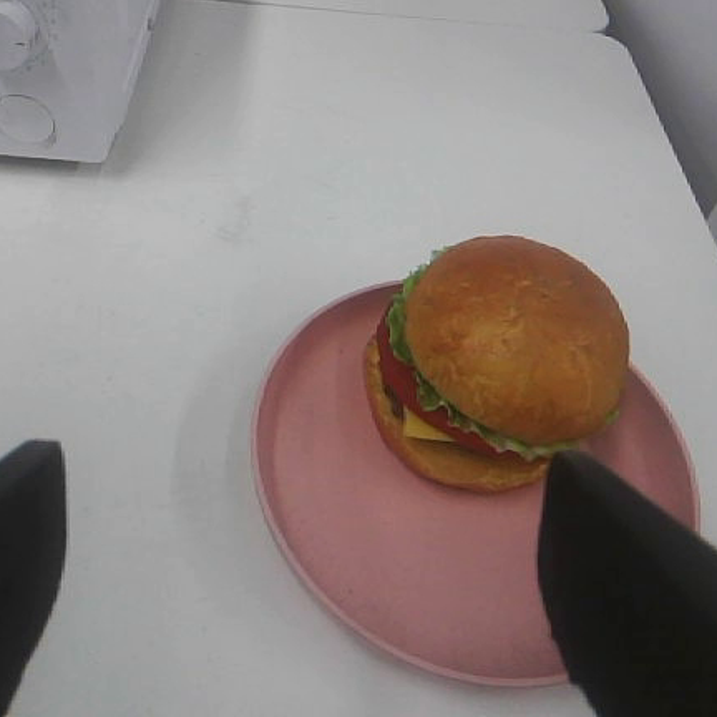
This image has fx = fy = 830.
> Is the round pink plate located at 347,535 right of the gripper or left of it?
Looks like right.
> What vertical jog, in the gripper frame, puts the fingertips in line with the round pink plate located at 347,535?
15.3 cm down in the tool frame.
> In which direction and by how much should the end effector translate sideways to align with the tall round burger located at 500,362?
It's 7.7 cm right.
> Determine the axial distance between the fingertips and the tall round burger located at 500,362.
About 19.2 cm, forward only.
